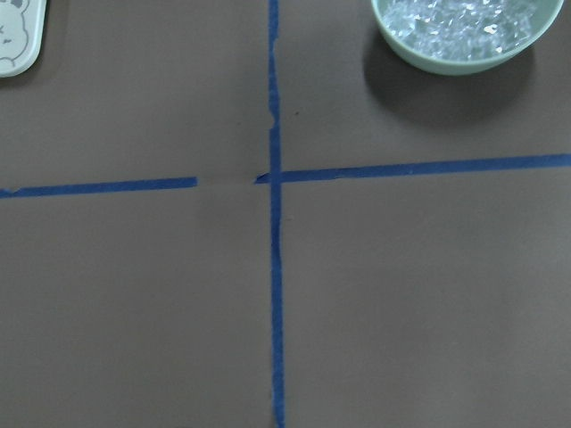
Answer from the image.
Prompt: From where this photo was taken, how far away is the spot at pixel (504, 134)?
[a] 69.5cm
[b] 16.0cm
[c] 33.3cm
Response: c

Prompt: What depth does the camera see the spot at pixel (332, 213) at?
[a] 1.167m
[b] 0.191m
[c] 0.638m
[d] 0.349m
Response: d

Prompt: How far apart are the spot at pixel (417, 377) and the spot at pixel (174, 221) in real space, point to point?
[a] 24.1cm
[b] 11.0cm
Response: a

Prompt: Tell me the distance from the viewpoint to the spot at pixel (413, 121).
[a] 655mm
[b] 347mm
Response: b

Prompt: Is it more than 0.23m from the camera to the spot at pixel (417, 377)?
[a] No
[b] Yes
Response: b

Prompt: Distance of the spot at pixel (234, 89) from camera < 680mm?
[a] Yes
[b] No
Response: a

